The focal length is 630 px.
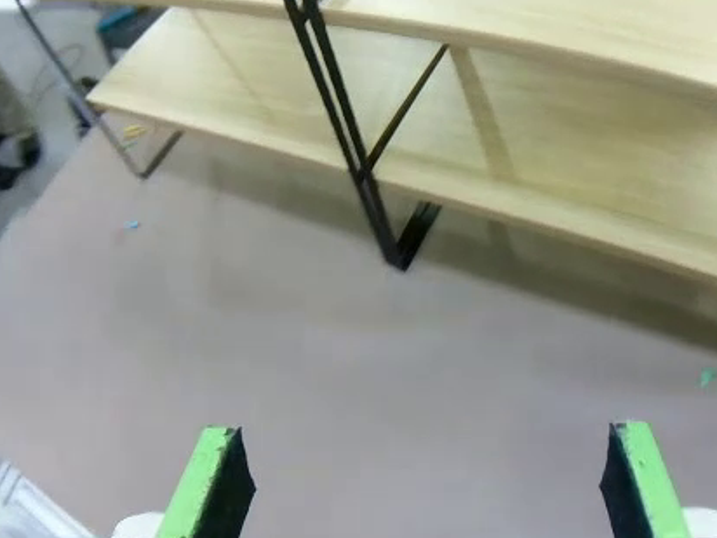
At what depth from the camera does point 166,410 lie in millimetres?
659

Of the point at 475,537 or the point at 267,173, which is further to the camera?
the point at 267,173

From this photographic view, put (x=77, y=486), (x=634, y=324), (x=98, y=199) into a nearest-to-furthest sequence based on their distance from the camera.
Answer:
(x=634, y=324) → (x=77, y=486) → (x=98, y=199)

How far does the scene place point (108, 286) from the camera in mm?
768

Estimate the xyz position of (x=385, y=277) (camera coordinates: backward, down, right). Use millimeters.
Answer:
(-675, 9, 29)

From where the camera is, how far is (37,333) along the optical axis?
760 millimetres

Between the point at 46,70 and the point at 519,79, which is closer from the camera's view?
the point at 519,79

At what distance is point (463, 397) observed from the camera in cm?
58.6

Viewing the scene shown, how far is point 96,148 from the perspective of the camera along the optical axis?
3.005ft

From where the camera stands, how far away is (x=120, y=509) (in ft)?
2.007

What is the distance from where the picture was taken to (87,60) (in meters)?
2.462

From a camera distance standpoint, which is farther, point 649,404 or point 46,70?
point 46,70

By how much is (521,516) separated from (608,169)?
311 mm

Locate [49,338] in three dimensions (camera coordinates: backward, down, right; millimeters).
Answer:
(-751, 89, -403)

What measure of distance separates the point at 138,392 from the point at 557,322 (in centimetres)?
46.3

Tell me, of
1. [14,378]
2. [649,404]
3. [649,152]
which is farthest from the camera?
[14,378]

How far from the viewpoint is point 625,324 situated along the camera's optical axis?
22.77 inches

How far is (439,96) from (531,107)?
89 millimetres

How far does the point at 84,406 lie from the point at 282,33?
49.0cm

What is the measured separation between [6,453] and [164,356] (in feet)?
0.841

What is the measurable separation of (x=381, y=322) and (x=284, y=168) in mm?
262

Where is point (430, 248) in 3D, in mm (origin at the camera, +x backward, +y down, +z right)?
(-680, -23, 78)

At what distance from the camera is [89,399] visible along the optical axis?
0.690 metres
